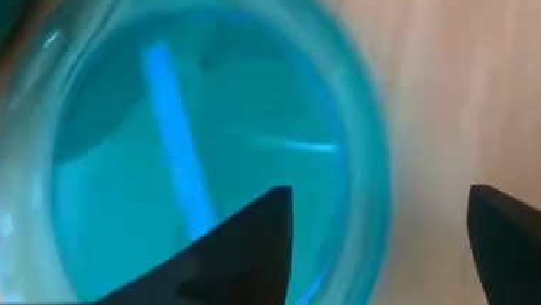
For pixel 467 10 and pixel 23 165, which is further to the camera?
pixel 23 165

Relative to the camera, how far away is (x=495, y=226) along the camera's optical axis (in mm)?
85

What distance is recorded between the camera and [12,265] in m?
0.209

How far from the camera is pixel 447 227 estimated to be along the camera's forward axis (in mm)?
131

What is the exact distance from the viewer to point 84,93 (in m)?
0.195

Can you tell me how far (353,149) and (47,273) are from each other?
0.134 metres

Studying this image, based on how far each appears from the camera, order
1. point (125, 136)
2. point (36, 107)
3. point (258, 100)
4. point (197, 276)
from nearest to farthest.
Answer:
point (197, 276) → point (258, 100) → point (125, 136) → point (36, 107)

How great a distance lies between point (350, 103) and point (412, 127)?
0.021 meters

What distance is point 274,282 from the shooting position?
89 mm

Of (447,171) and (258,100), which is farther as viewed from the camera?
(258,100)

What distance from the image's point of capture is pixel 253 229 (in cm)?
8.3

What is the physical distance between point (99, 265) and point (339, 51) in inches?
4.70

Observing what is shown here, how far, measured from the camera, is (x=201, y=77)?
17.0 centimetres

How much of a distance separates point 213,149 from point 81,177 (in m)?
0.060

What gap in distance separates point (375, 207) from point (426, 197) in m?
0.015

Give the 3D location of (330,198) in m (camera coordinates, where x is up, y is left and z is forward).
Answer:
(-0.014, -0.019, 0.145)

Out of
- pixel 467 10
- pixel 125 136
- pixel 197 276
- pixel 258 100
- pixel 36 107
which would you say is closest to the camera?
pixel 197 276

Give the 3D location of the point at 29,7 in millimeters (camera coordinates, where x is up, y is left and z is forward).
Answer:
(63, 103, 215)

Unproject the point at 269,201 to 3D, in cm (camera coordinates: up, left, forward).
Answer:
(-1.0, 0.0, 9.6)

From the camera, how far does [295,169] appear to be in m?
0.151

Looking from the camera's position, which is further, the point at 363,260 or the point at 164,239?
the point at 164,239

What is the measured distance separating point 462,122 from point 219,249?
87 mm

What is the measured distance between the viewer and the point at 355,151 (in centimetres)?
14.2
